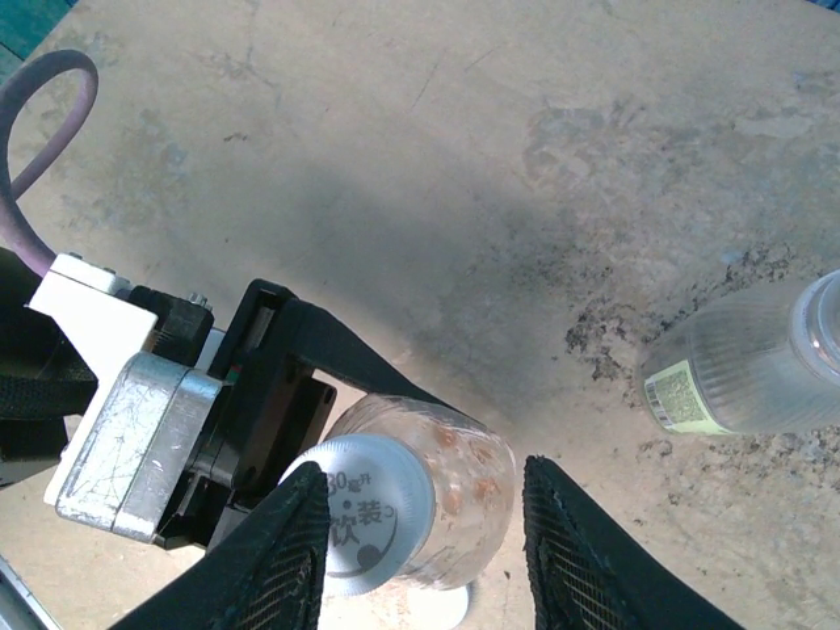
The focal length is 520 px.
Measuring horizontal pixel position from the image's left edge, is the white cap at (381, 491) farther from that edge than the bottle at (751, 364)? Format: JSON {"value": "no"}
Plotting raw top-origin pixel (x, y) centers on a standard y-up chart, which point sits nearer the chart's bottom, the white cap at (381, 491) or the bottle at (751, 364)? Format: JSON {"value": "the bottle"}
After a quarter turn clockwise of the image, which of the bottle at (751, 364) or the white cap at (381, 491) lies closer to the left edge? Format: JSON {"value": "the white cap"}
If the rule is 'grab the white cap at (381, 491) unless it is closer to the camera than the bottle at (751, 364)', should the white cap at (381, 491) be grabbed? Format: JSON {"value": "no"}
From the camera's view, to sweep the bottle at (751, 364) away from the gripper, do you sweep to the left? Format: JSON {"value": "no"}
